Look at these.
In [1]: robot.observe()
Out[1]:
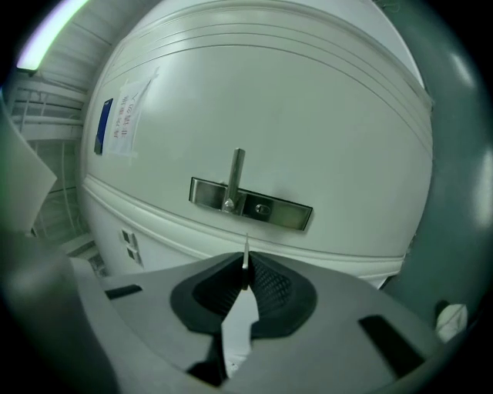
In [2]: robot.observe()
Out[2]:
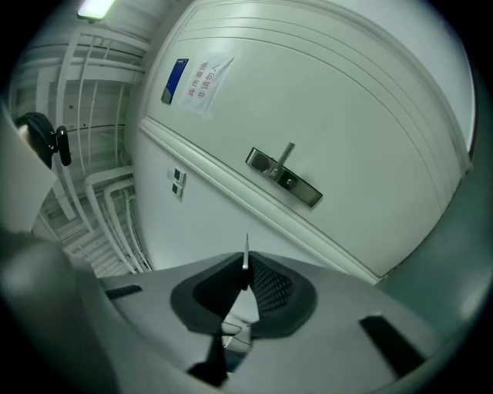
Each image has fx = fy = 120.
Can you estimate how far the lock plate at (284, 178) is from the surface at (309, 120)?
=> 23.8 cm.
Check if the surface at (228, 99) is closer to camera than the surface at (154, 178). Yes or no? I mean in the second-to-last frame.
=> Yes.
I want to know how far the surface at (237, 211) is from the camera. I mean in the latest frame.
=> 59.0 cm.
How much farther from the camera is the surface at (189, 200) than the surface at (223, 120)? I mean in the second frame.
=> 25.4 cm.
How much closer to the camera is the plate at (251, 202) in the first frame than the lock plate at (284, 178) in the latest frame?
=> 14.5 cm.
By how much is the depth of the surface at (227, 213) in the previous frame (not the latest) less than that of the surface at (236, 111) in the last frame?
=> 9.8 cm.
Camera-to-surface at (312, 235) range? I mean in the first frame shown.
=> 31.4 cm.
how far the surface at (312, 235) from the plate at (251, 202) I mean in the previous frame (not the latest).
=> 21.1 cm.
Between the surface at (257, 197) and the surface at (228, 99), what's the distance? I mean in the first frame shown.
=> 26.8 cm.
